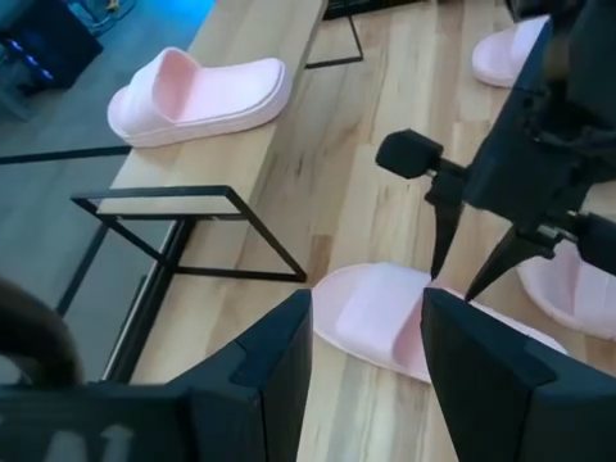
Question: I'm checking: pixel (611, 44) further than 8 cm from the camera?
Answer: yes

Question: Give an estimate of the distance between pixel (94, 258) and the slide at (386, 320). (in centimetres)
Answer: roughly 193.4 cm

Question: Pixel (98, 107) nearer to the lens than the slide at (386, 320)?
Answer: no

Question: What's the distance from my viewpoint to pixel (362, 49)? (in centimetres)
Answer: Roughly 71.4 cm.

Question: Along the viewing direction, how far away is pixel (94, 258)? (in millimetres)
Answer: Depth: 1985 mm.

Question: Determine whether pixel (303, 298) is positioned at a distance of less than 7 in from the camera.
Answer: yes

